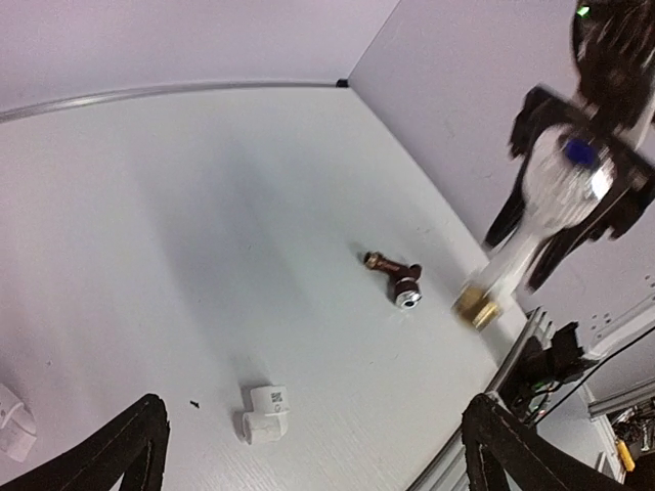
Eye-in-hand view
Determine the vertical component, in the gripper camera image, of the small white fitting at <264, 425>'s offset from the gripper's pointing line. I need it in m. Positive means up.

-0.204

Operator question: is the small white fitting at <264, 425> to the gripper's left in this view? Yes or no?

yes

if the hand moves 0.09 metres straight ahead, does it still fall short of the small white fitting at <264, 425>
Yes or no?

yes

